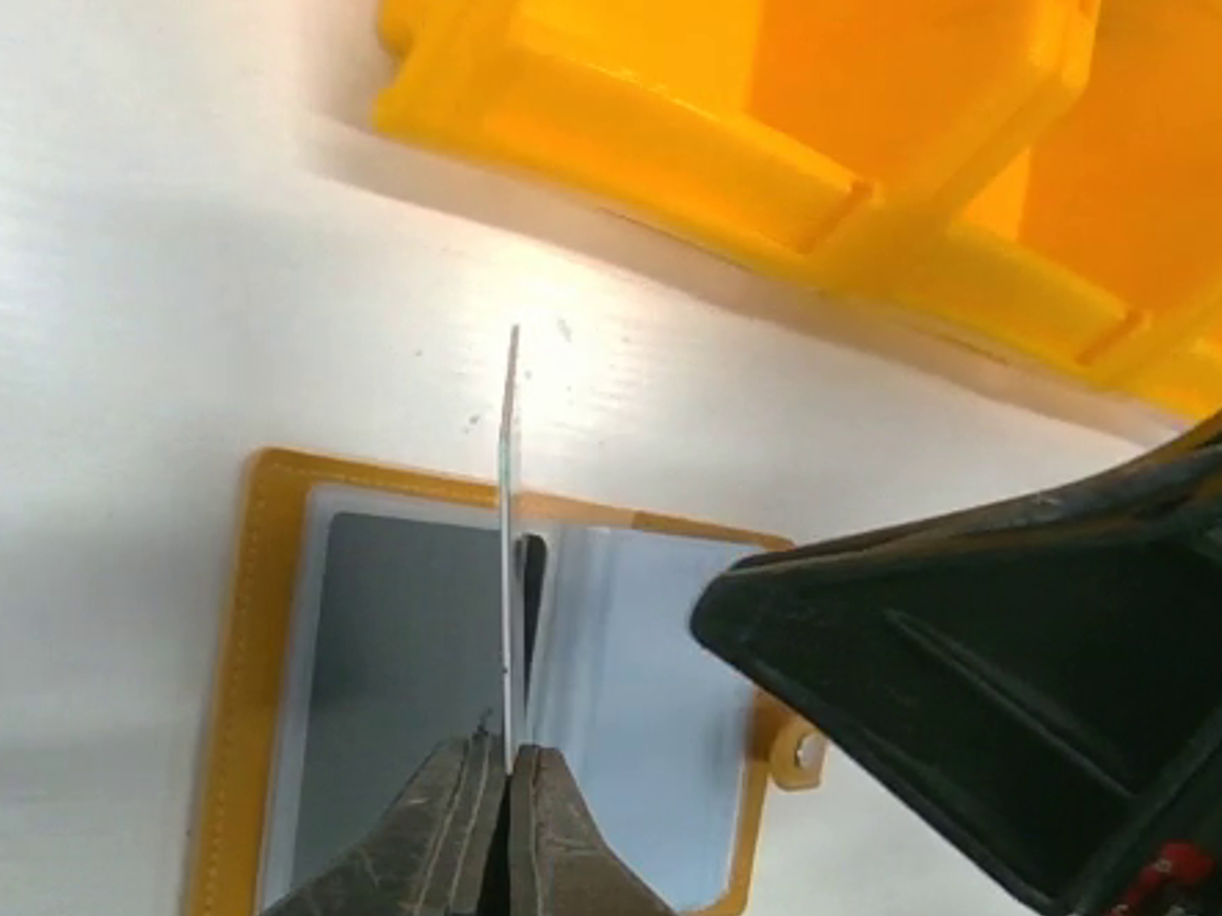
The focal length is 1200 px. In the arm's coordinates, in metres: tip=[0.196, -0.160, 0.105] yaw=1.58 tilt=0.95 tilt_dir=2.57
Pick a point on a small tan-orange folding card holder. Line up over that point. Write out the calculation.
Small tan-orange folding card holder: pixel (235, 685)
Spot straight below the gripper: (213, 660)
Offset right in the picture ≈ 0.004 m
Offset up in the picture ≈ -0.005 m
Picture right, in the arm's axes = (cos(yaw), sin(yaw)) = (cos(1.58), sin(1.58)) = (-0.009, 1.000)
Picture up, in the arm's axes = (-sin(yaw), cos(yaw)) = (-1.000, -0.009)
Move = offset right · picture right + offset up · picture up = 0.004 · (-0.009, 1.000) + (-0.005) · (-1.000, -0.009) = (0.005, 0.004) m
New position = tip + move = (0.196, -0.160) + (0.005, 0.004) = (0.201, -0.156) m
Length of the move = √(0.005² + 0.004²) = 0.006 m
Lined up to begin with (within 0.02 m)? 0.006 < 0.02, so yes
